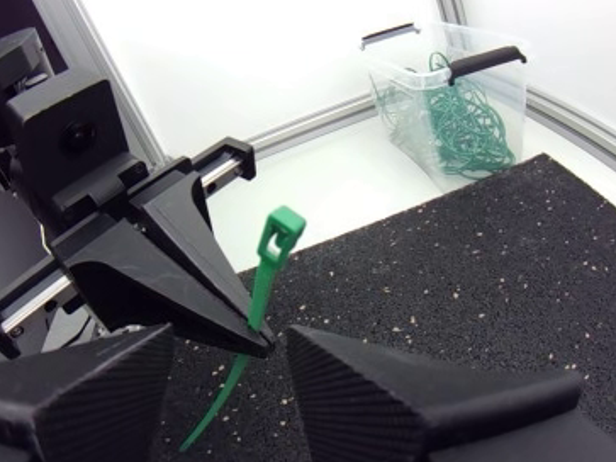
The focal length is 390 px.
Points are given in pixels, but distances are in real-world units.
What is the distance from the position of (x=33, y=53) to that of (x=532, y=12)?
0.70 meters

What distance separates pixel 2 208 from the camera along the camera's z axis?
1.34 meters

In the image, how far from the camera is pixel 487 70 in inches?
15.87

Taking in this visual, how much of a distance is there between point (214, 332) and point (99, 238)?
5.8 centimetres

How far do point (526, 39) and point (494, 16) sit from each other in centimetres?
9.6

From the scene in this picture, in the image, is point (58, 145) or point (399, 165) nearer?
point (58, 145)

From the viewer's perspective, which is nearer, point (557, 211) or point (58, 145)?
point (58, 145)

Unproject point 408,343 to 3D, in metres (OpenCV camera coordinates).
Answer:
(0.093, 0.100, 0.332)

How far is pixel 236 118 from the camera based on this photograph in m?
0.77

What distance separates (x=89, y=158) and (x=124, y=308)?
0.231 feet

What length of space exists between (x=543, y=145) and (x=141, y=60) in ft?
2.43

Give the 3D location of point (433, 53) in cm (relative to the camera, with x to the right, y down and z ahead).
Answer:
(21.8, -28.6, 56.7)

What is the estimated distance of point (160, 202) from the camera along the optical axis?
0.15m

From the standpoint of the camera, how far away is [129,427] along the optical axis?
7.8cm

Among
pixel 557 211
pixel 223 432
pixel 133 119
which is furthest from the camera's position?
pixel 133 119

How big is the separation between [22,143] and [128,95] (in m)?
0.64

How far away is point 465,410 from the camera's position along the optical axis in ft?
0.16

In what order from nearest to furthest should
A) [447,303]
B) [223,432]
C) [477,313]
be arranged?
[223,432] < [477,313] < [447,303]

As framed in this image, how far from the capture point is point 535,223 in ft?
1.28

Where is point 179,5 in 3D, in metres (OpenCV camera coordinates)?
(-0.228, -0.435, 0.620)

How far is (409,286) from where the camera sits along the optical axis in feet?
1.26

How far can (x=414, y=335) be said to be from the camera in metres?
0.34

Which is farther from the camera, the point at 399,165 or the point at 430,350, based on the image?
the point at 399,165
